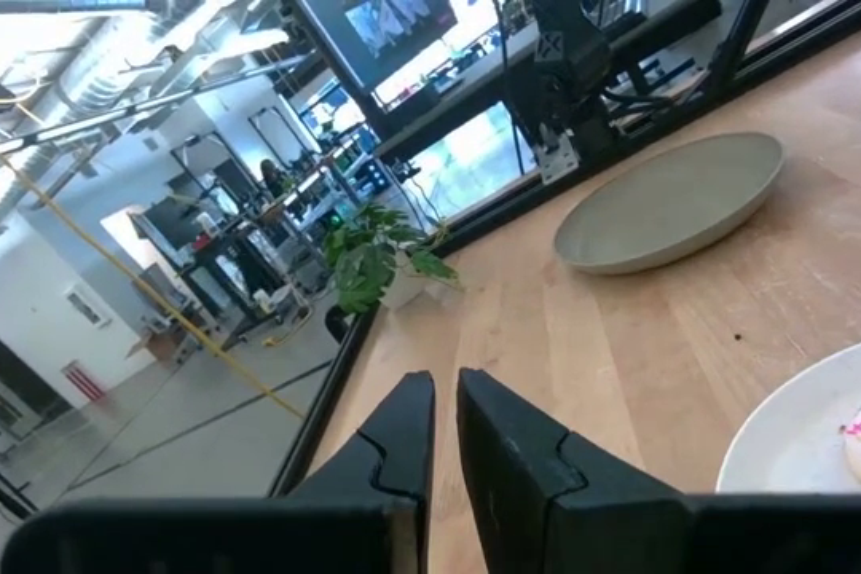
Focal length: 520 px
does the tool need to go right to center on the white plate seen at (x=786, y=455)
(Y/N)

Y.

Looking at this wrist-camera photo, should the end effector go up or down to be pointed right at the white plate seen at (x=786, y=455)?

Down.

How far forward until the jaws are level with the white plate seen at (x=786, y=455)?

0.091 meters.

